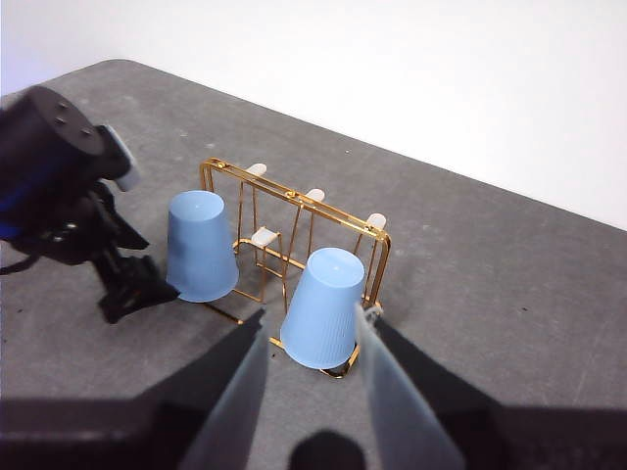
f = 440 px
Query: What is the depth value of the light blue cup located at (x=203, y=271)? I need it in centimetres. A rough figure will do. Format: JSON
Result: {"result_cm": 47}
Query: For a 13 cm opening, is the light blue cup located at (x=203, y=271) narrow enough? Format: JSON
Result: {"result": true}
